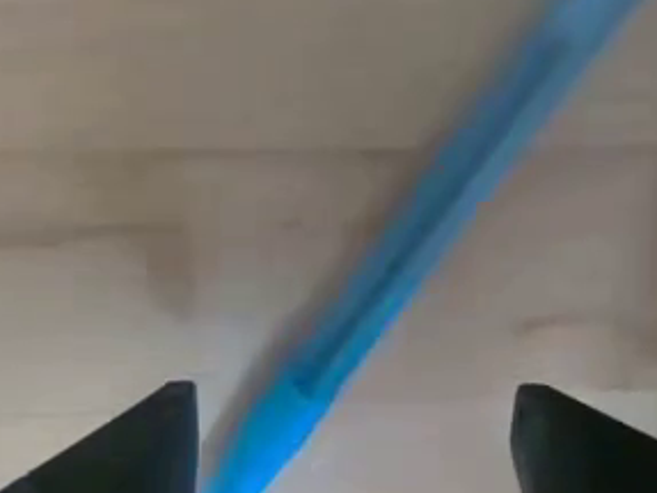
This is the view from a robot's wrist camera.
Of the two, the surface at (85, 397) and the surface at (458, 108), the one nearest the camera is the surface at (458, 108).
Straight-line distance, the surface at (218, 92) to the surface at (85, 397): 5.7 centimetres.
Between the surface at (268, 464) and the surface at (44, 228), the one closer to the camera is the surface at (44, 228).
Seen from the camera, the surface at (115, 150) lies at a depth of 9.5 centimetres.
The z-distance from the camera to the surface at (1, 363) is 11.3 centimetres.
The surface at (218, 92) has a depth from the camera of 9.3 centimetres.
